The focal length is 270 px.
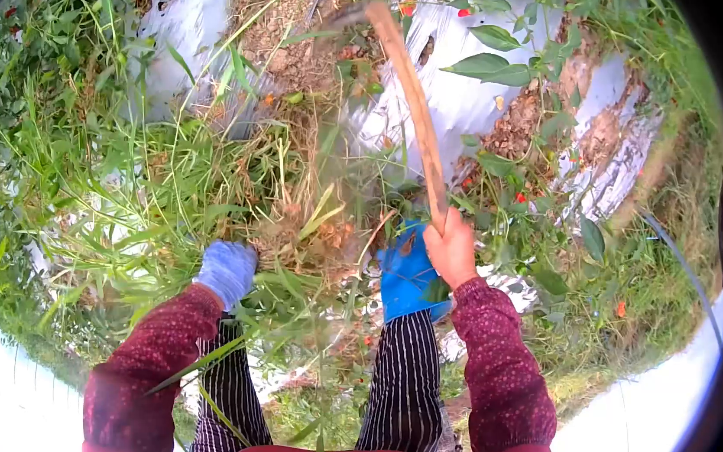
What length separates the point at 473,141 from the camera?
0.454m

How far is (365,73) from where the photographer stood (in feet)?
1.487

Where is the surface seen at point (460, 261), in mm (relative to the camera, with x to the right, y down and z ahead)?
(142, 51, 360)

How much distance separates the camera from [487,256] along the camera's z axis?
0.430m

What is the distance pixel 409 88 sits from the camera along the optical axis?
1.044ft

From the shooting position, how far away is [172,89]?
353mm

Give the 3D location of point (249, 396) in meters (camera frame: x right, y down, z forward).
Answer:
(-0.197, 0.314, 0.382)

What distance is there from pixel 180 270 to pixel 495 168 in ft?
1.579

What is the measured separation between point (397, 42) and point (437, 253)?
30.7cm

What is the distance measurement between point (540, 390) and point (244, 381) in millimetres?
469

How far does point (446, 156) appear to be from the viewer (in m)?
0.500

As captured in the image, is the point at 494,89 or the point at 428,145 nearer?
the point at 428,145

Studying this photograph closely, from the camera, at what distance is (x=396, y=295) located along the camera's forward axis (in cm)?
48.9

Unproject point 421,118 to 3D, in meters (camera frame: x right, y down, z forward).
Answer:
(0.085, -0.146, 0.335)

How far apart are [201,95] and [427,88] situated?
1.355 feet

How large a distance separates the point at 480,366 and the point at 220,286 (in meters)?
0.383

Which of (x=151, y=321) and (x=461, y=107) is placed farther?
(x=461, y=107)

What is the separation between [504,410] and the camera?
22.0cm

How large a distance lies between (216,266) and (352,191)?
283 mm

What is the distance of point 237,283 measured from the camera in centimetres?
36.2

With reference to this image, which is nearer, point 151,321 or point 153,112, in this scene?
point 151,321
